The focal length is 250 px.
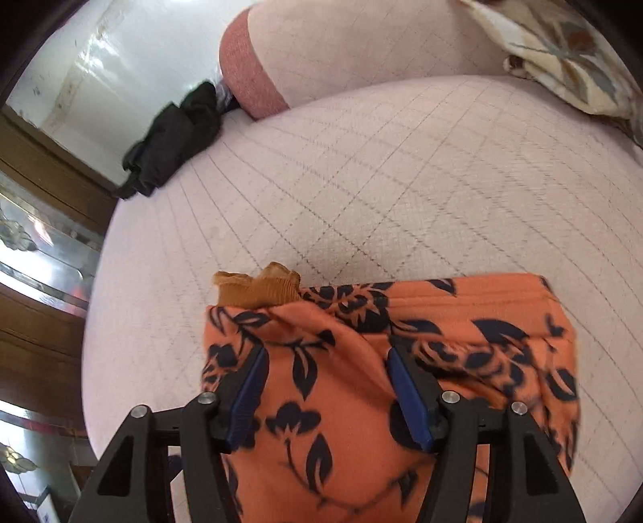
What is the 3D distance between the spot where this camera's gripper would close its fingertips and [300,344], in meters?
0.016

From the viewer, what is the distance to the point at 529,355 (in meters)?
0.091

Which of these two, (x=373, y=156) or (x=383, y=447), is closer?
(x=383, y=447)

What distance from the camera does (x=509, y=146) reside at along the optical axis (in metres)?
0.160

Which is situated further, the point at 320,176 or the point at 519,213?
the point at 320,176

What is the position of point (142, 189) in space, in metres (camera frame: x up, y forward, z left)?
(0.196, 0.398, 0.391)

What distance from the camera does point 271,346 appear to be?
139 mm

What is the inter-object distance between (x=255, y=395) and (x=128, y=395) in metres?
0.302

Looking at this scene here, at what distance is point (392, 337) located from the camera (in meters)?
0.128

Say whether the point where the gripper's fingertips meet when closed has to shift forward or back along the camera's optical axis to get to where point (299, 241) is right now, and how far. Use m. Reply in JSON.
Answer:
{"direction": "forward", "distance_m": 0.082}

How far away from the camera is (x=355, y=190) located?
8.20 inches

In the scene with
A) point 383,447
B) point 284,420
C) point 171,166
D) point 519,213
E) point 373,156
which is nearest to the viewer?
point 383,447

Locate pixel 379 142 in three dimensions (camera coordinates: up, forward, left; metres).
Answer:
(0.141, 0.220, -0.056)

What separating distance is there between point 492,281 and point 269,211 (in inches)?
8.21

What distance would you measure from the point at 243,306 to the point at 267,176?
18.4 centimetres

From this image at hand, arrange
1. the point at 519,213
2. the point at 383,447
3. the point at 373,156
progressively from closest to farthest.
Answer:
1. the point at 383,447
2. the point at 519,213
3. the point at 373,156

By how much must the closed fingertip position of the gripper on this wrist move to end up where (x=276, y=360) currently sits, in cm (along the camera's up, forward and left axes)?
(-0.9, 0.6, 2.9)

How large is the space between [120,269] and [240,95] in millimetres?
394

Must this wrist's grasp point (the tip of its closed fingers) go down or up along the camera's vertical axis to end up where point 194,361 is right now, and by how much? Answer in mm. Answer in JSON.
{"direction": "down", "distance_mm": 42}

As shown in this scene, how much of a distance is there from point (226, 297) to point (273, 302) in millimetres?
35

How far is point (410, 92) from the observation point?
0.786 feet

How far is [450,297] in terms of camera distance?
4.89 inches

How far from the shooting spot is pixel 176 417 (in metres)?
0.066

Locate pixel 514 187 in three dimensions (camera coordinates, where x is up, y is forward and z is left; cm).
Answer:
(7.7, 14.9, -15.8)

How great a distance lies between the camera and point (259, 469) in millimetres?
103

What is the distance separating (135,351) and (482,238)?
1.332ft

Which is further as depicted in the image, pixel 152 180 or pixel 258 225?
pixel 152 180
